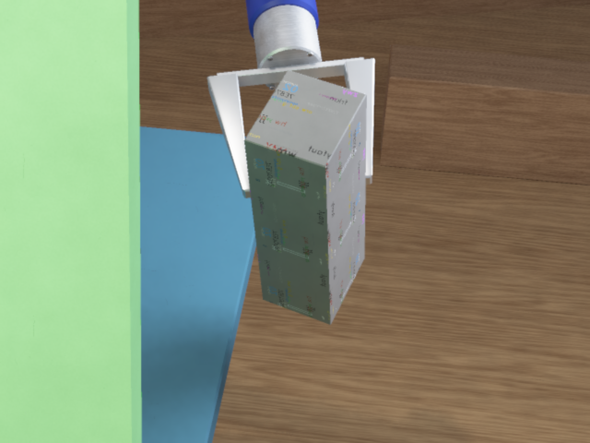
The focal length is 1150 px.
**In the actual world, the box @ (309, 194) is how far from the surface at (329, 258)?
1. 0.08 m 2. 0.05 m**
1

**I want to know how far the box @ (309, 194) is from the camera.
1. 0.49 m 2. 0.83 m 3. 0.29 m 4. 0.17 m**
2

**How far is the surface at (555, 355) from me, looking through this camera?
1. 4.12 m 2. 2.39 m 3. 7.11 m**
2

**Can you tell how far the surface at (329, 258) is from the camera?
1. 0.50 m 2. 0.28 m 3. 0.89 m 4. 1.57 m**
3

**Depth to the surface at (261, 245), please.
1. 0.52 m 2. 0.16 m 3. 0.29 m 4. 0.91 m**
4

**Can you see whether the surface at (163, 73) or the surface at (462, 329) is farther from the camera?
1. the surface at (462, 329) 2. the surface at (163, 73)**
2

